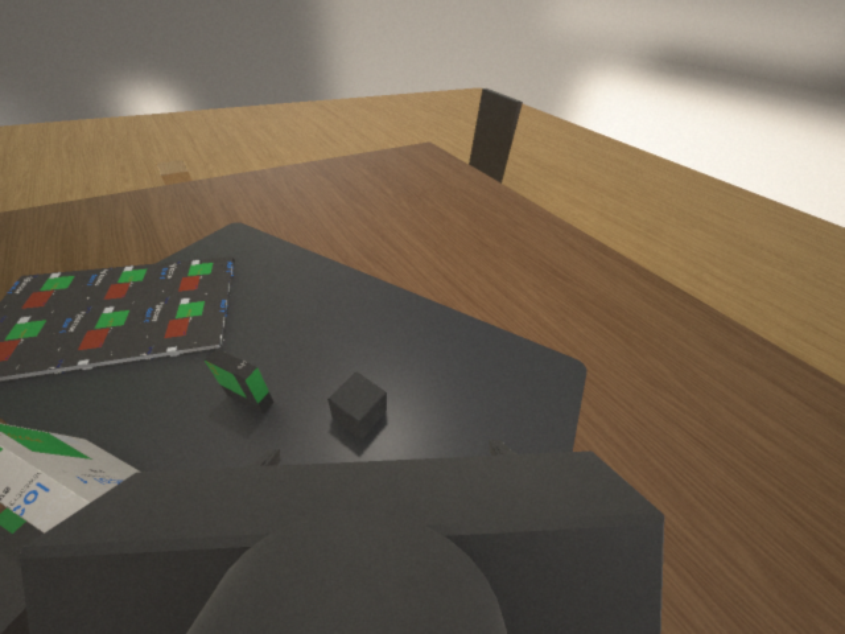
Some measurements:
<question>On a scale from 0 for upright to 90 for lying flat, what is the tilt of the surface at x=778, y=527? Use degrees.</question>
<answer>90°</answer>
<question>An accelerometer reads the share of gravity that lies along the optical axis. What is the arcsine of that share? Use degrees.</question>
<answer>46°</answer>
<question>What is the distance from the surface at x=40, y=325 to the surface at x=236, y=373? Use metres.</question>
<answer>0.29 m</answer>
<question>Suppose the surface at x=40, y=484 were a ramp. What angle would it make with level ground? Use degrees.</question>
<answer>15°</answer>
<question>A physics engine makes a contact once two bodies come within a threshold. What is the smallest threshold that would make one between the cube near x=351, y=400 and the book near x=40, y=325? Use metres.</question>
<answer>0.16 m</answer>
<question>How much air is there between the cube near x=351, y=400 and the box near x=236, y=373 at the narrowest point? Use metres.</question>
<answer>0.06 m</answer>
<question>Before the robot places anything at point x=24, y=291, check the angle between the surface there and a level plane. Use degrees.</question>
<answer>0°</answer>
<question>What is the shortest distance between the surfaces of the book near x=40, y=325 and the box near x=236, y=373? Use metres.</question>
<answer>0.06 m</answer>
